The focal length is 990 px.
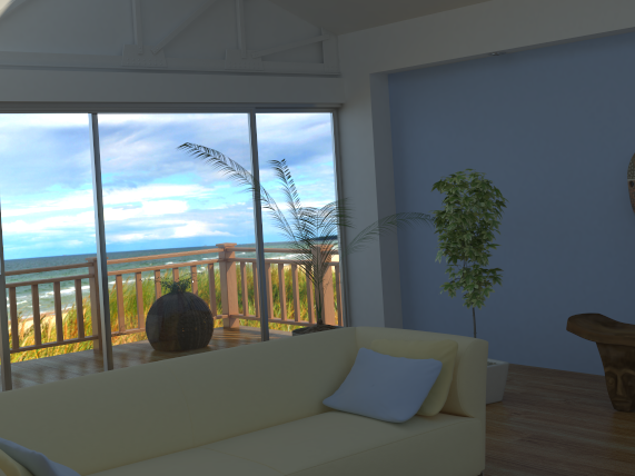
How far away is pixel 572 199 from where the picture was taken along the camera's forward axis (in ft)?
21.6

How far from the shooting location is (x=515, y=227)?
22.8 ft

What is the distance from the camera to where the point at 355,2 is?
284 inches

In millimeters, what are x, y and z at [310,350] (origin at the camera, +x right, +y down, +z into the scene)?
(-31, 529, 4669)

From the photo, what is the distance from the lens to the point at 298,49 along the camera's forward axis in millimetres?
7727

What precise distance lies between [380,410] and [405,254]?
3.69 m

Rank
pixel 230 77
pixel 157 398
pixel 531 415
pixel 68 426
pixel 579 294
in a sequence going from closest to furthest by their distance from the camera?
pixel 68 426 < pixel 157 398 < pixel 531 415 < pixel 579 294 < pixel 230 77

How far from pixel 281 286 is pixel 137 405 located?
145 inches

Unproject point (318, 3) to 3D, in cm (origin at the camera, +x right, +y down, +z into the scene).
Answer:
(1, -177, 739)

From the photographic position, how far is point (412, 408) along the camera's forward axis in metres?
4.16

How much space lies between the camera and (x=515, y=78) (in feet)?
22.4

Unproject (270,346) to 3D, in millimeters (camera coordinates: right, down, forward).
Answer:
(-216, 501, 4601)

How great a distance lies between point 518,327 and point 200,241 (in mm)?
2350

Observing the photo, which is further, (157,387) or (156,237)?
(156,237)

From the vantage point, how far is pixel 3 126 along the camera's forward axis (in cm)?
618

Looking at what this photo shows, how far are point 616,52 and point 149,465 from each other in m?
4.05

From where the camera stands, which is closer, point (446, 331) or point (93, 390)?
point (93, 390)

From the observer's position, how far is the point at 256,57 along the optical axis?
739 centimetres

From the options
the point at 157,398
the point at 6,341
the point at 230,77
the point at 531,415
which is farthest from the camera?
the point at 230,77

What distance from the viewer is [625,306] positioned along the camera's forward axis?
6334mm

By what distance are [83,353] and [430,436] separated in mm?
3139

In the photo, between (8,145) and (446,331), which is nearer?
(8,145)

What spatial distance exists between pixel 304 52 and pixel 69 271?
2.61 meters
